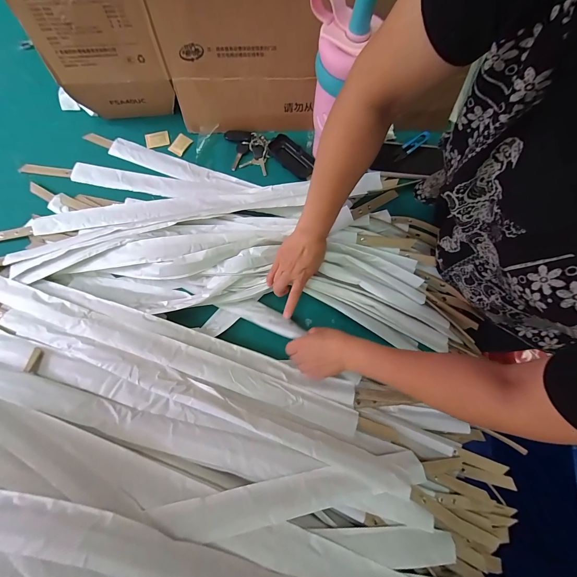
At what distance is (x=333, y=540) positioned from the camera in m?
0.353

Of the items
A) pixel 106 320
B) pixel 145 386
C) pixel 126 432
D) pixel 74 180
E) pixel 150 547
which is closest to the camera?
pixel 150 547

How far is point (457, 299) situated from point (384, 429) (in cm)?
28.1

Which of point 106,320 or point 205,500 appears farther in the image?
point 106,320

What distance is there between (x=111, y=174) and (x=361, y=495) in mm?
758

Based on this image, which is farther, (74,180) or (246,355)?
(74,180)

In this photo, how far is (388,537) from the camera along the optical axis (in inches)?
14.78

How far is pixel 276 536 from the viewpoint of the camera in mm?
345

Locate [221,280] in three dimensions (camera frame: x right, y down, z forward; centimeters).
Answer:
(-12.4, -1.5, 54.2)

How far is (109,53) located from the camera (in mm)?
521

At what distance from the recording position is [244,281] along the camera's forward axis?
0.551 meters

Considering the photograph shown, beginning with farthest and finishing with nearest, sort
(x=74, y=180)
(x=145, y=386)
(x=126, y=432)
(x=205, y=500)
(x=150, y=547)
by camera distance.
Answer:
(x=74, y=180) > (x=145, y=386) > (x=126, y=432) > (x=205, y=500) > (x=150, y=547)

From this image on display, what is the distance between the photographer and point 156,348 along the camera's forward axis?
0.500 m

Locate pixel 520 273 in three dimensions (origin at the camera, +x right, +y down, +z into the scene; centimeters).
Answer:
(21.5, -1.4, 27.0)

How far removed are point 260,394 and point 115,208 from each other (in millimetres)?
479

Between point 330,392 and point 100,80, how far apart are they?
722 millimetres

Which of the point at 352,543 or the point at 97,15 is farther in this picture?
the point at 97,15

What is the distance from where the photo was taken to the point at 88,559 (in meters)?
0.276

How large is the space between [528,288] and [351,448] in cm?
31.8

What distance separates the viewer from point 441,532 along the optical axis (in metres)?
0.426

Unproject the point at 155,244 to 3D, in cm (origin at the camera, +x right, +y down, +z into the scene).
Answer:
(-24.3, -7.9, 53.0)

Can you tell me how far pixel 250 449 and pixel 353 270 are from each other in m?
0.348

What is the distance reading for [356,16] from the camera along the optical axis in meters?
0.362
